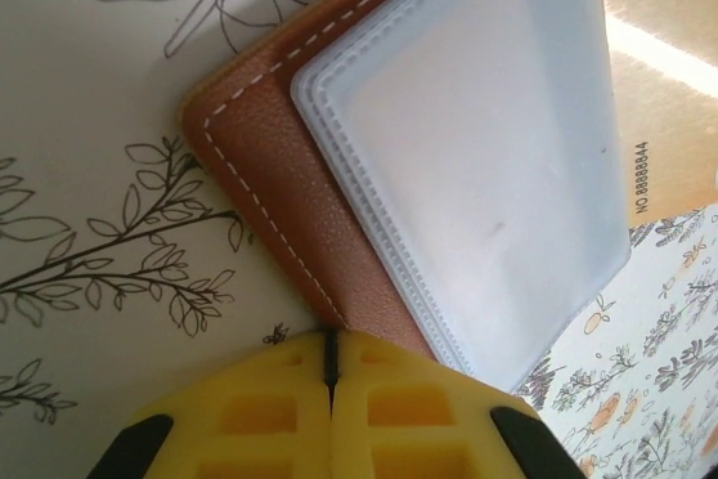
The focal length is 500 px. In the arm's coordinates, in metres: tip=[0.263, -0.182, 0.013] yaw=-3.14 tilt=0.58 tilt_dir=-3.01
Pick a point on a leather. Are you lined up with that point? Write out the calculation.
Leather: at (349, 280)
Where the gripper would land: (326, 349)
Error right in the image: about 0.002 m
Error up in the image: about 0.018 m
Image right, in the arm's axes = (cos(yaw), sin(yaw)) = (cos(-3.14), sin(-3.14)) = (-1.000, -0.002)
Image up, in the arm's axes = (-sin(yaw), cos(yaw)) = (0.002, -1.000)
Move = error right * image right + error up * image up = 0.002 * (-1.000, -0.002) + 0.018 * (0.002, -1.000) = (-0.002, -0.018) m
New position = tip + move = (0.263, -0.182) + (-0.002, -0.018) = (0.261, -0.200) m
Distance to move = sqrt((-0.002)^2 + (-0.018)^2) = 0.018 m
Lined up (within 0.02 m)? 0.018 < 0.02, so yes
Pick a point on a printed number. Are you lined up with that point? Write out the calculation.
Printed number: at (642, 179)
Where the gripper would land: (326, 349)
Error right in the image: about 0.088 m
Error up in the image: about 0.018 m
Image right, in the arm's axes = (cos(yaw), sin(yaw)) = (cos(-3.14), sin(-3.14)) = (-1.000, -0.002)
Image up, in the arm's axes = (-sin(yaw), cos(yaw)) = (0.002, -1.000)
Move = error right * image right + error up * image up = 0.088 * (-1.000, -0.002) + 0.018 * (0.002, -1.000) = (-0.088, -0.018) m
New position = tip + move = (0.263, -0.182) + (-0.088, -0.018) = (0.175, -0.200) m
Distance to move = sqrt((-0.088)^2 + (-0.018)^2) = 0.090 m
Lined up (within 0.02 m)? 0.090 >= 0.02, so no
